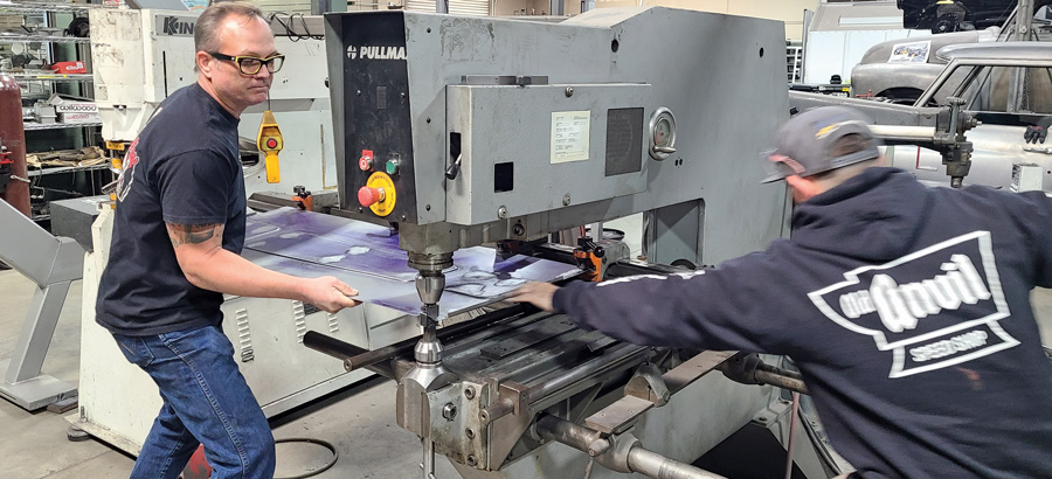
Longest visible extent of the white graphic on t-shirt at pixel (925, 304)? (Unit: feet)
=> 1
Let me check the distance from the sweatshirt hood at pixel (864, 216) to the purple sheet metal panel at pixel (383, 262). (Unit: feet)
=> 4
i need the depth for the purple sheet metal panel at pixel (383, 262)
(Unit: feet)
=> 9
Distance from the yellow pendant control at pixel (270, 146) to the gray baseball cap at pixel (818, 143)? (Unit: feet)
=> 6
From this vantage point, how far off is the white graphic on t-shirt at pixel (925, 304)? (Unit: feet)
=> 7
